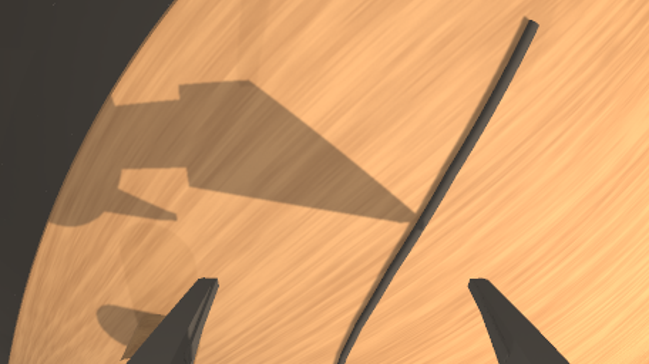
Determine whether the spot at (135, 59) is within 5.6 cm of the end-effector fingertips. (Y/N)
N

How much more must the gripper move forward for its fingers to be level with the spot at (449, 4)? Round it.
Measured along the approach axis, the fingertips are short of the spot at (449, 4) by 3 cm.

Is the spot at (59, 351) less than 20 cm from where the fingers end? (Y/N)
N

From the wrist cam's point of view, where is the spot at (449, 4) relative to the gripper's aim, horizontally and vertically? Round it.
To aim the arm at the spot at (449, 4), jog it 4 cm right and 10 cm up.

